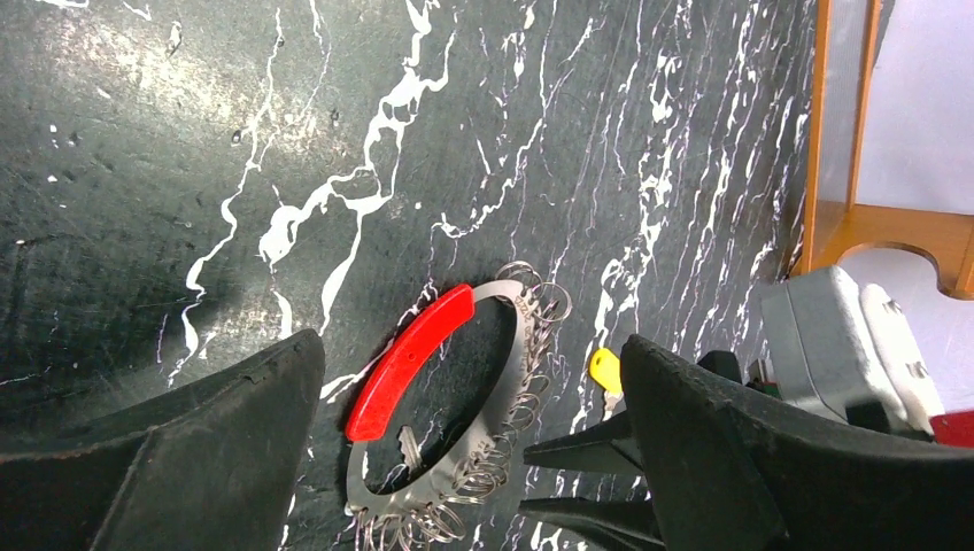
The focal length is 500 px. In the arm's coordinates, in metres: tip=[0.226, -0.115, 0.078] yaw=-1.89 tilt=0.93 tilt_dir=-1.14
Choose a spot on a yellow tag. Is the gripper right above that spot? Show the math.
Yellow tag: pixel (603, 366)
Where the gripper would land: (355, 290)
Offset right in the image: about 0.183 m
Offset up in the image: about -0.095 m
Image right, in the arm's axes = (cos(yaw), sin(yaw)) = (cos(-1.89), sin(-1.89)) = (-0.314, -0.949)
Image up, in the arm's axes = (-sin(yaw), cos(yaw)) = (0.949, -0.314)
Move = offset right * image right + offset up * image up = 0.183 * (-0.314, -0.949) + (-0.095) * (0.949, -0.314) = (-0.148, -0.144) m
Goal = tip + move = (0.226, -0.115) + (-0.148, -0.144) = (0.078, -0.259) m
Distance to move = sqrt((-0.148)^2 + (-0.144)^2) = 0.206 m
Lined up (within 0.02 m)? 0.206 >= 0.02, so no
